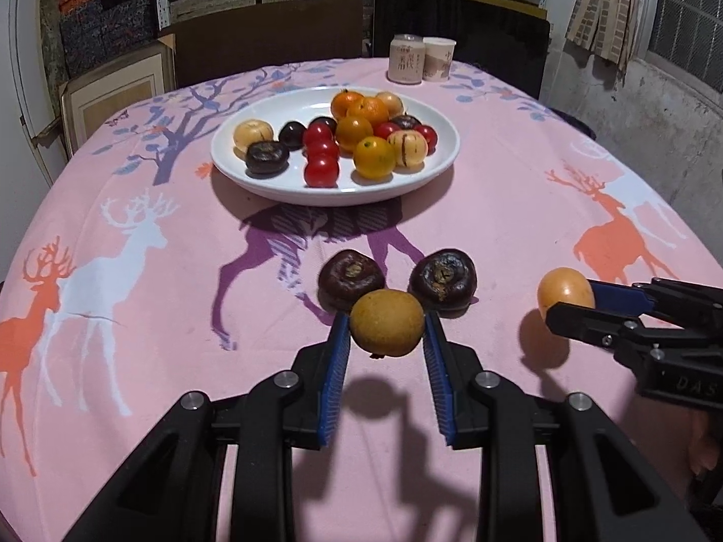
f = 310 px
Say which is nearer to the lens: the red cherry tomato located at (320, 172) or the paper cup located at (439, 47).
The red cherry tomato.

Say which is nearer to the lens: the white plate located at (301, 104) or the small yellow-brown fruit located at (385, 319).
The small yellow-brown fruit.

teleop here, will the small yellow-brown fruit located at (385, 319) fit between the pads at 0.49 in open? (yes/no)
No.

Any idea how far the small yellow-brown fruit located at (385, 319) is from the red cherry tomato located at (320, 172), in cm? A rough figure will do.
About 17 cm.

